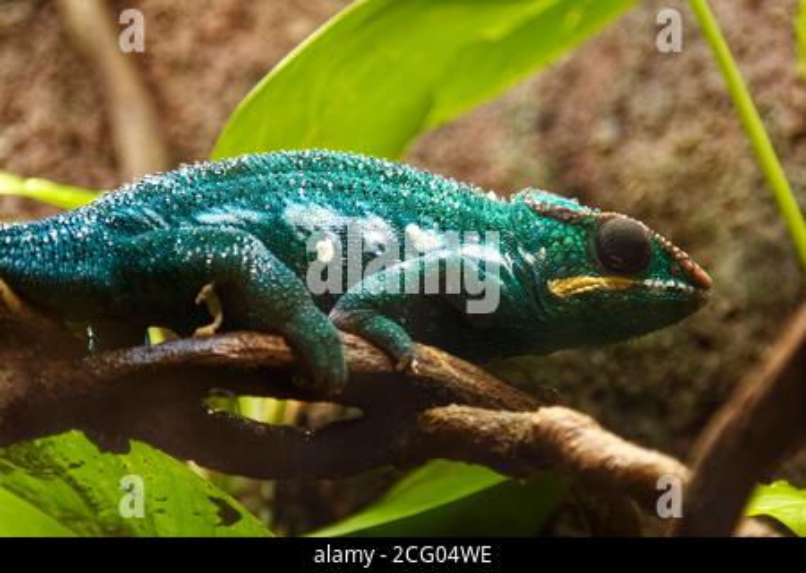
The green leaf at (455,504) sits 0.381 m from the camera.
